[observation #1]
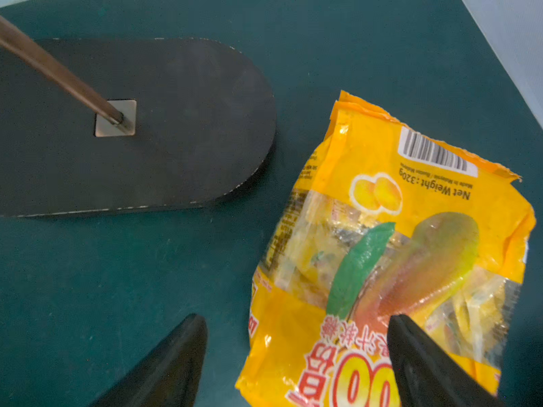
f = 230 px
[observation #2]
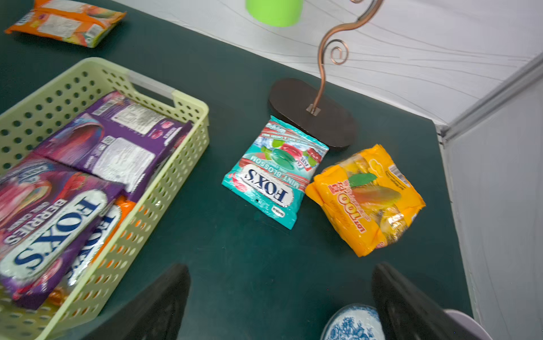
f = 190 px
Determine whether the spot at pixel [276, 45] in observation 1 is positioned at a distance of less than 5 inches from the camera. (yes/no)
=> no
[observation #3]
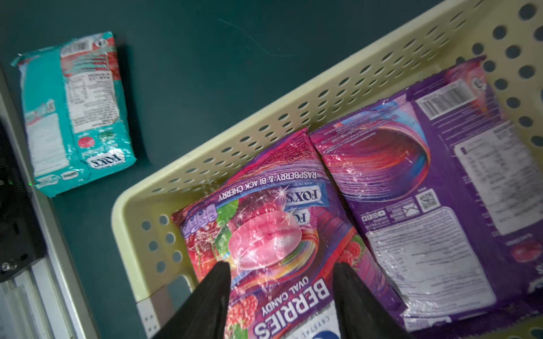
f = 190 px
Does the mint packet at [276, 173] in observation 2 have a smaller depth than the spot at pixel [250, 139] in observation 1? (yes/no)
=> no
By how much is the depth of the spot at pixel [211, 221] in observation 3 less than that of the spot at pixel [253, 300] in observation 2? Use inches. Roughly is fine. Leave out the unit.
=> 5
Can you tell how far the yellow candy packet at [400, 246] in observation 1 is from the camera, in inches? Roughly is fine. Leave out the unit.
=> 5
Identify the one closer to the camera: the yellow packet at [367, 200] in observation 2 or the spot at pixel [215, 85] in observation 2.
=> yellow packet at [367, 200] in observation 2
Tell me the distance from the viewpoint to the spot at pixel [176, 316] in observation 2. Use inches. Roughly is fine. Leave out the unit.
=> 4
